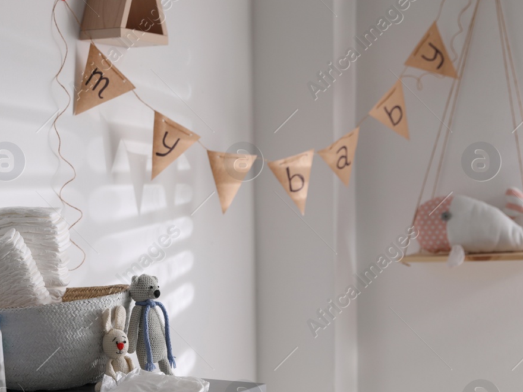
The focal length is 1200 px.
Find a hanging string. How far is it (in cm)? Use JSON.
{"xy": [56, 125], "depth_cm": 229.9}
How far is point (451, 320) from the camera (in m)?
2.902
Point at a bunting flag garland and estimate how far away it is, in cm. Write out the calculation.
Location: (241, 163)
Opposite edges: (53, 123), (457, 78)
Size in the image = √((457 − 53)² + (123 − 78)²) = 406 px
Actual size ≈ 93.7 cm
Distance = focal length × actual size ÷ size in the image = 1200 × 93.7 ÷ 406 = 276.9 cm
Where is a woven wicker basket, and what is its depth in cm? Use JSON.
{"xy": [48, 338], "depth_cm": 189.9}
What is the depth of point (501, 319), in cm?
282.6
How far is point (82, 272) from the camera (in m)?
2.362
